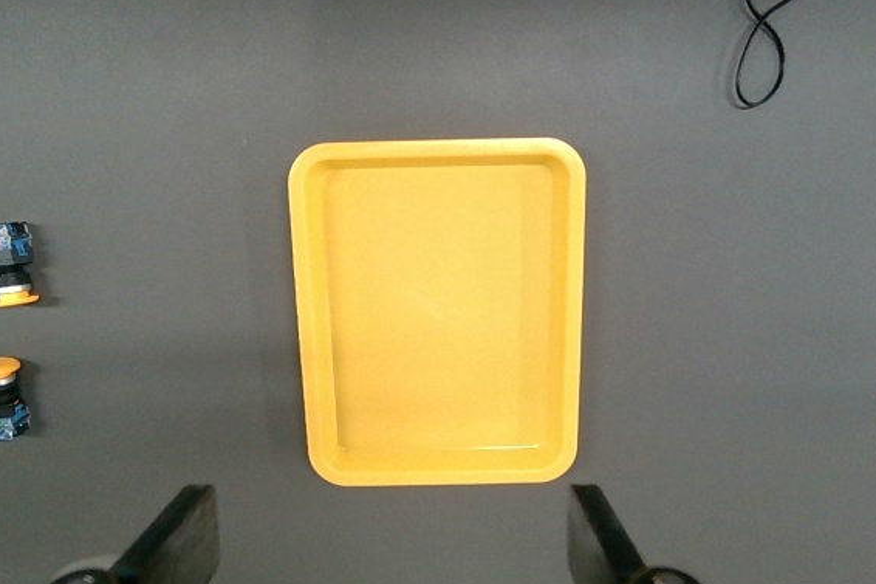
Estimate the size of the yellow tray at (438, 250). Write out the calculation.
True span ≈ 33.2 cm
Edges: (436, 142), (444, 483)
Span in pixels = √((444 − 436)² + (483 − 142)²) = 341 px
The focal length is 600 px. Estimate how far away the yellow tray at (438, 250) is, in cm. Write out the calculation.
Depth = focal length × true span / span in pixels = 600 × 33.2 / 341 = 58.4 cm
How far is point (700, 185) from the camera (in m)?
0.557
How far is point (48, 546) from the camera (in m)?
0.657
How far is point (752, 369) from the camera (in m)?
0.595
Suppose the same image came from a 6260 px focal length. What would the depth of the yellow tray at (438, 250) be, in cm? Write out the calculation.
Depth = focal length × true span / span in pixels = 6260 × 33.2 / 341 = 609.5 cm
